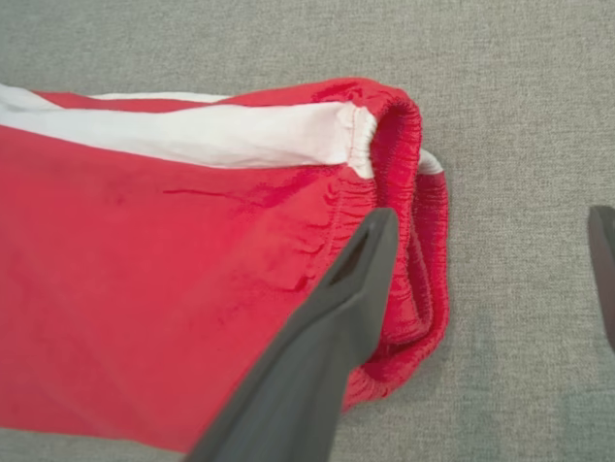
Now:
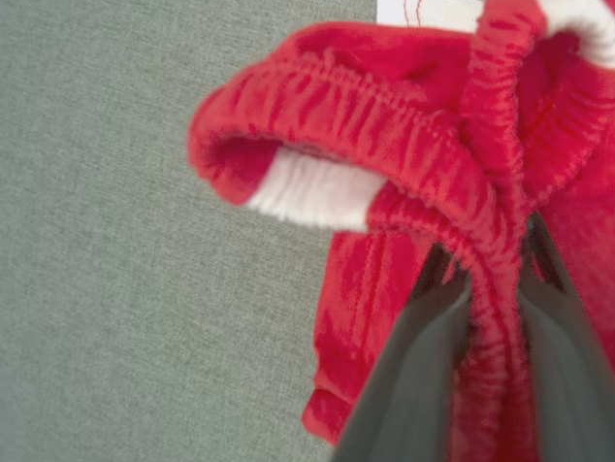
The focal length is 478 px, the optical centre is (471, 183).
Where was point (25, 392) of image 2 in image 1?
out of view
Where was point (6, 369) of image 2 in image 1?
out of view
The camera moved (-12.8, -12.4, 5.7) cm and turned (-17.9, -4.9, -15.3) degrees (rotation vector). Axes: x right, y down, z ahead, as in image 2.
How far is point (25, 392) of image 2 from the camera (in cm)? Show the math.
Same point in image 1: out of view, so can't triangulate
Estimated depth: about 21.8 cm
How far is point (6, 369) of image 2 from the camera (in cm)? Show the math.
Same point in image 1: out of view, so can't triangulate
Estimated depth: about 22.0 cm
